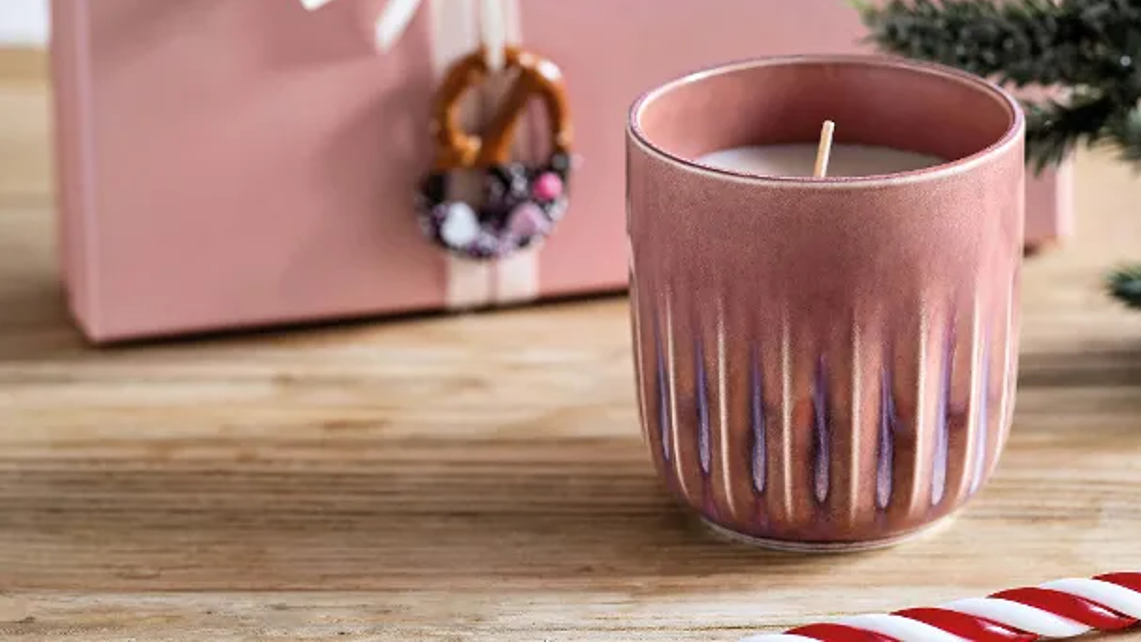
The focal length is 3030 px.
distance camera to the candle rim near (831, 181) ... 24 in
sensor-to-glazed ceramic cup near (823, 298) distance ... 24 in
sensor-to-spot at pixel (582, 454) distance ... 28 in
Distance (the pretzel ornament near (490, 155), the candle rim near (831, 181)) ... 6 in
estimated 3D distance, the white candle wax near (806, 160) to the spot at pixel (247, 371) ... 6 in
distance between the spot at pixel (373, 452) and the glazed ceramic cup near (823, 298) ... 5 in
